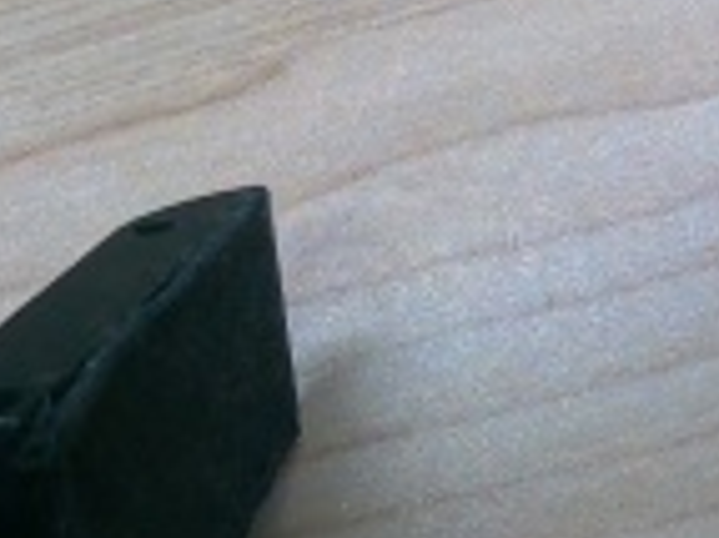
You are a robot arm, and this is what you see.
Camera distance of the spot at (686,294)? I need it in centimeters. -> 10.2 cm
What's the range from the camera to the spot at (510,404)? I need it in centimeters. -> 10.1 cm
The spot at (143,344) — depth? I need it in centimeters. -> 7.4 cm
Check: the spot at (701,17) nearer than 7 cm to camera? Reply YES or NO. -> NO
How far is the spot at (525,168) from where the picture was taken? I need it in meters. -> 0.111 m
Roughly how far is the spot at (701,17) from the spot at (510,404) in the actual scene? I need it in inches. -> 1.9 in
